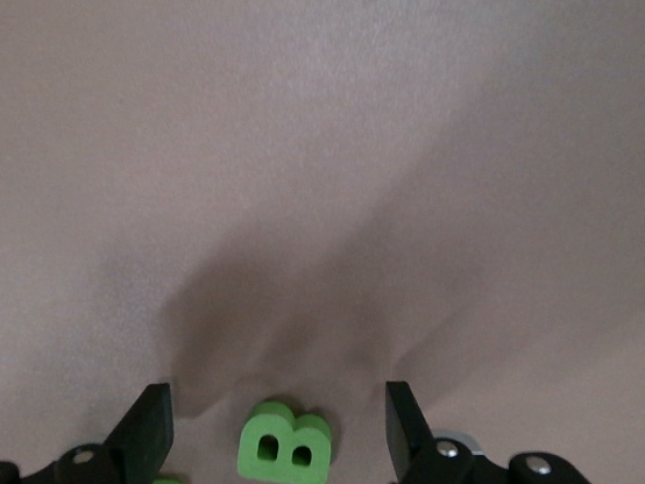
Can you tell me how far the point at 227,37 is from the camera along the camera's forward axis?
0.453 feet

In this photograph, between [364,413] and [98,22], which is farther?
[364,413]

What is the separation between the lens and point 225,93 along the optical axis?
0.14 meters

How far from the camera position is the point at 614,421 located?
0.16 metres

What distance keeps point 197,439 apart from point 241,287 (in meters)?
0.06

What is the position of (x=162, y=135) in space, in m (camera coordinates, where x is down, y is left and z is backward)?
(-0.034, 0.052, -0.143)

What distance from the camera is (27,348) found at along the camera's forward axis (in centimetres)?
15.4

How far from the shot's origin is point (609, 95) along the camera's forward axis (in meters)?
0.14

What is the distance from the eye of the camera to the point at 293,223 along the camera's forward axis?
0.15 m

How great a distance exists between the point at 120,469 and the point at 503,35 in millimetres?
165

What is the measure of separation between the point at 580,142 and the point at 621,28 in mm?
36

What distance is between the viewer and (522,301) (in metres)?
0.15

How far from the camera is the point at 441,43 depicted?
139 millimetres

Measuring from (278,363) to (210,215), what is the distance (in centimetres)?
5.6

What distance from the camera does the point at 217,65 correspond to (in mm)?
139

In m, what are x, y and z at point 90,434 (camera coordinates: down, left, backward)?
(0.069, 0.083, -0.159)

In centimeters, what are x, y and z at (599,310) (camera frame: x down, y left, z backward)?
(2.3, -9.2, -15.2)

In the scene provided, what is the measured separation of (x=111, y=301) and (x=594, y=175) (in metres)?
0.16

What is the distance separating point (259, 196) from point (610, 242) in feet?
0.38

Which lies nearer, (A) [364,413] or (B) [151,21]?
(B) [151,21]
